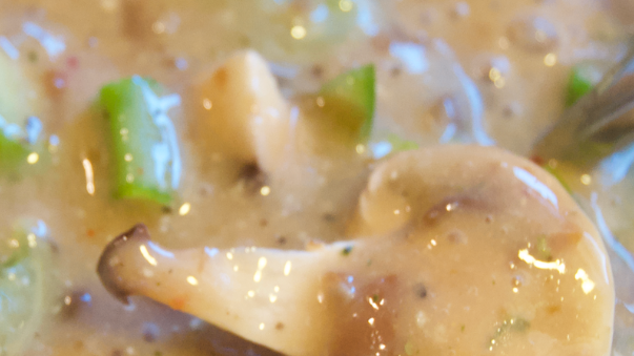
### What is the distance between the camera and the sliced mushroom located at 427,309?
approx. 14.4 cm

